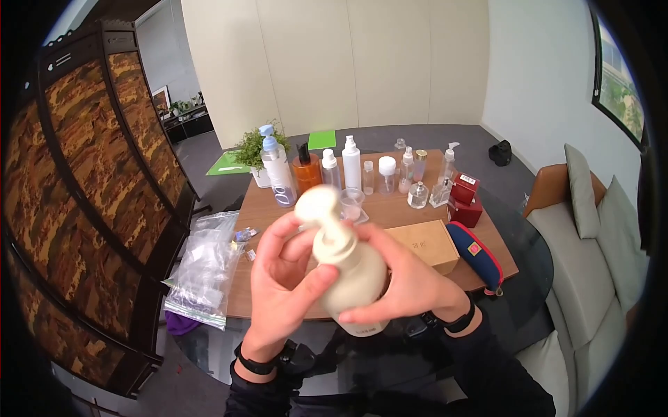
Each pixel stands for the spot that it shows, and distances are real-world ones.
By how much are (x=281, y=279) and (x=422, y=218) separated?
44.2 centimetres

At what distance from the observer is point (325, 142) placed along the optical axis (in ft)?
7.686

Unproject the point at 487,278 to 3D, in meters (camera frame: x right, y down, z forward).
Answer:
(0.343, 0.168, 0.349)

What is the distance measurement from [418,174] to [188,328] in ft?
2.486

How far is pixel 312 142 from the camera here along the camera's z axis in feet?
7.533

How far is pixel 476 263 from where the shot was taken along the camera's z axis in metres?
0.371

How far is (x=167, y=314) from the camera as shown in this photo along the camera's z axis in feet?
1.177

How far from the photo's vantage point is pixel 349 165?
547 mm

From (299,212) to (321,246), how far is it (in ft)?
0.119

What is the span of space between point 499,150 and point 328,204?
7.350ft

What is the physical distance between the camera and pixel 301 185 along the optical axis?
22.53 inches

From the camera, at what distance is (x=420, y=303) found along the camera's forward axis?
0.175 meters

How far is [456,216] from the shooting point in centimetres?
45.6

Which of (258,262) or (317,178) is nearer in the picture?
(258,262)

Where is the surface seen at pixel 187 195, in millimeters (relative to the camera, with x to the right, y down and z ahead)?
(-1171, -45, 1482)

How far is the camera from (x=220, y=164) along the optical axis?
82.32 inches

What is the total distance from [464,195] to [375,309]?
40.2 cm

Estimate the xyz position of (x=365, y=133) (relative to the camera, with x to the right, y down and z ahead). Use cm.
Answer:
(40.8, -77.1, 233.9)

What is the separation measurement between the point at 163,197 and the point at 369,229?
1.506m
